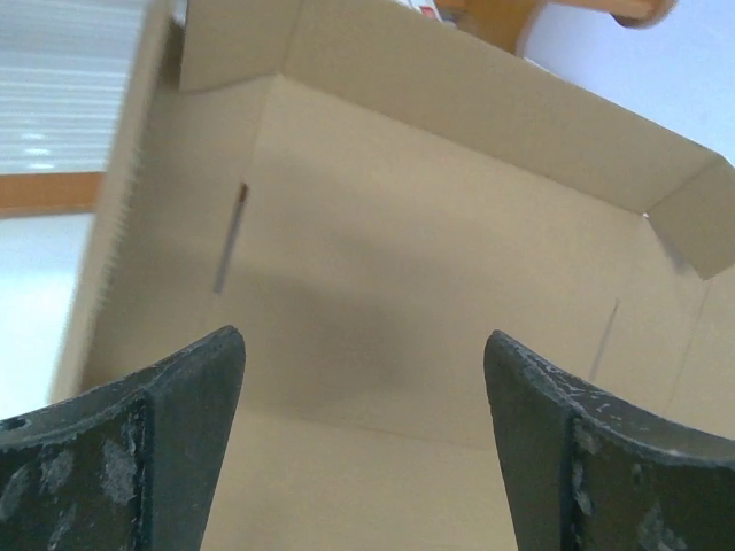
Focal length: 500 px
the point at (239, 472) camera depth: 0.261 m.
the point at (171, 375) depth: 0.102 m.
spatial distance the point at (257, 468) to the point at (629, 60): 0.475 m.
